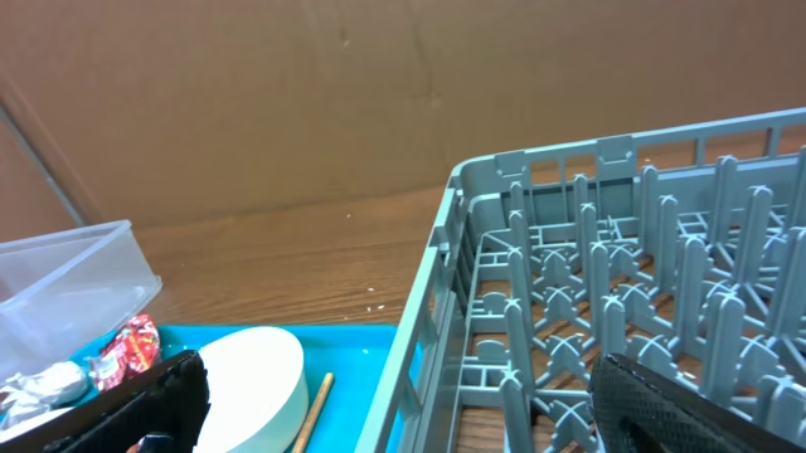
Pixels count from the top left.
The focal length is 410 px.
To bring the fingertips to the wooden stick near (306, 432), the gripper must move 0.067 metres left, 0.186 metres down and 0.131 metres forward.
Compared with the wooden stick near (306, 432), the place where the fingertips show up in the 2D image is higher.
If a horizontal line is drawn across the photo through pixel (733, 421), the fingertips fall above it.
